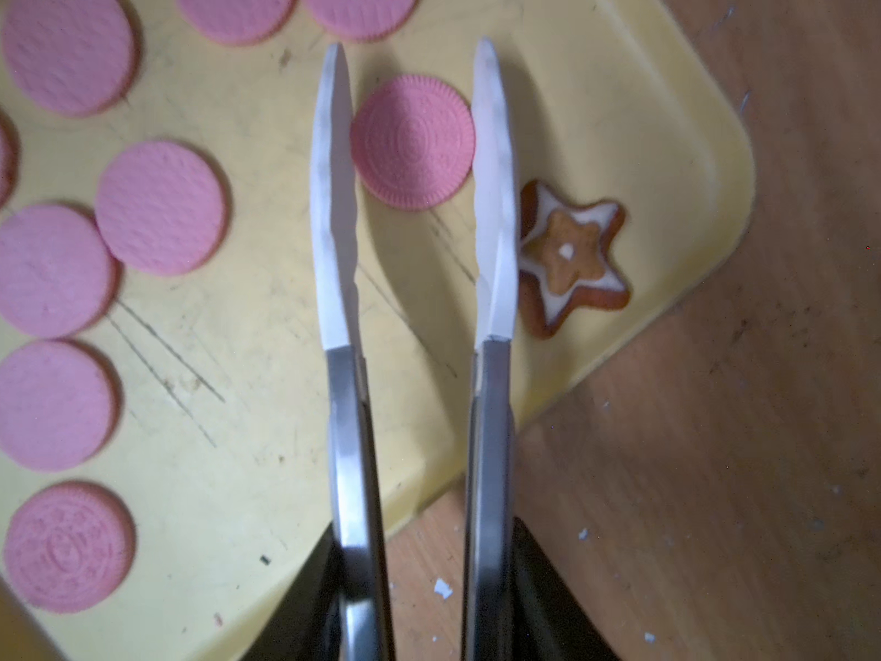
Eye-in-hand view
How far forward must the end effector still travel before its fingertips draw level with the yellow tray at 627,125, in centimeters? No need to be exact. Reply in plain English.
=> The fingertips would draw level with the yellow tray at 627,125 after a forward move of 9 cm.
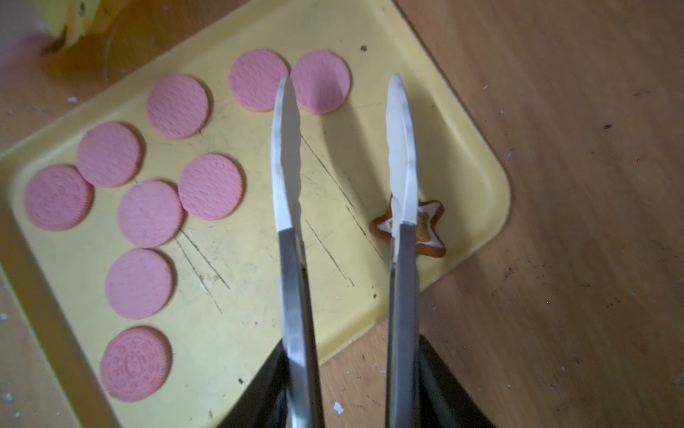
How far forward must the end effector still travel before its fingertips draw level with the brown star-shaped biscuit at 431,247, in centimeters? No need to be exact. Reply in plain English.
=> The fingertips would draw level with the brown star-shaped biscuit at 431,247 after a forward move of 7 cm.
